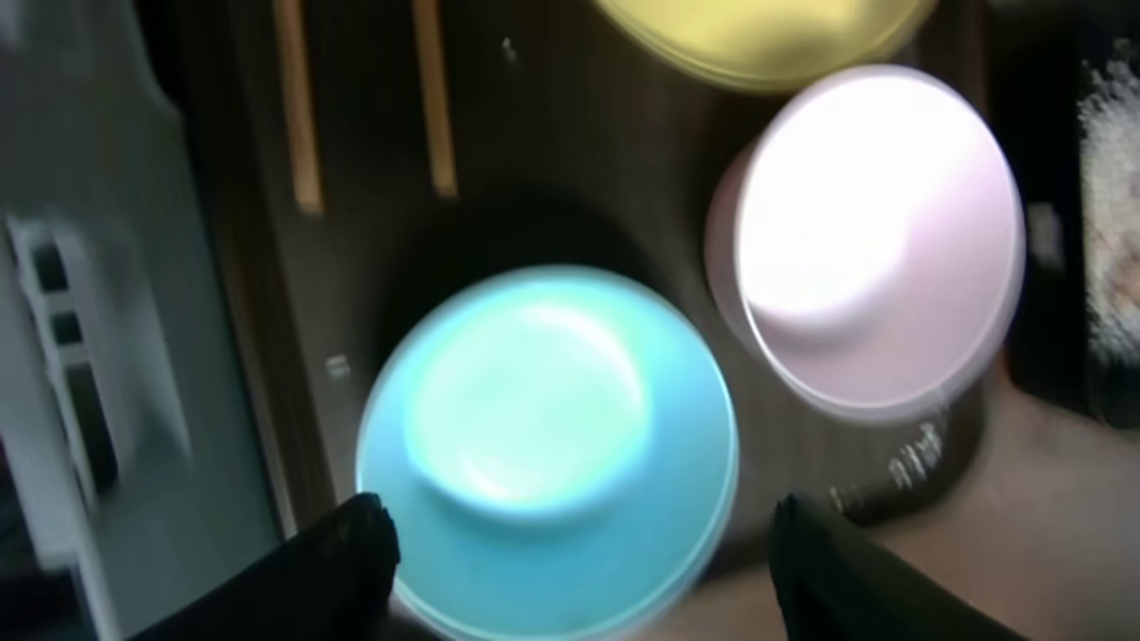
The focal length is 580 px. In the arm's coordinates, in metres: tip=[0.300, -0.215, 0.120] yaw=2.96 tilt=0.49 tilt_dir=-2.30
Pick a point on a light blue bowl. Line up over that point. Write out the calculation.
Light blue bowl: at (547, 444)
Spot straight below the gripper: (482, 398)
Offset right in the picture ≈ 0.026 m
Offset up in the picture ≈ -0.019 m
Picture right, in the arm's axes = (cos(yaw), sin(yaw)) = (cos(2.96), sin(2.96)) = (-0.984, 0.181)
Picture up, in the arm's axes = (-sin(yaw), cos(yaw)) = (-0.181, -0.984)
Move = offset right · picture right + offset up · picture up = 0.026 · (-0.984, 0.181) + (-0.019) · (-0.181, -0.984) = (-0.022, 0.023) m
Target = tip + move = (0.300, -0.215) + (-0.022, 0.023) = (0.278, -0.192) m
Length of the move = √((-0.022)² + 0.023²) = 0.032 m
Lined up before the move (within 0.02 m)? 0.032 ≥ 0.02, so no
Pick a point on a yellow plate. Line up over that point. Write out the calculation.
Yellow plate: at (754, 45)
Spot straight below the gripper: (482, 398)
Offset right in the picture ≈ 0.105 m
Offset up in the picture ≈ 0.137 m
Picture right, in the arm's axes = (cos(yaw), sin(yaw)) = (cos(2.96), sin(2.96)) = (-0.984, 0.181)
Picture up, in the arm's axes = (-sin(yaw), cos(yaw)) = (-0.181, -0.984)
Move = offset right · picture right + offset up · picture up = 0.105 · (-0.984, 0.181) + 0.137 · (-0.181, -0.984) = (-0.128, -0.116) m
Target = tip + move = (0.300, -0.215) + (-0.128, -0.116) = (0.172, -0.331) m
Length of the move = √((-0.128)² + (-0.116)²) = 0.173 m
Lined up before the move (within 0.02 m)? 0.173 ≥ 0.02, so no
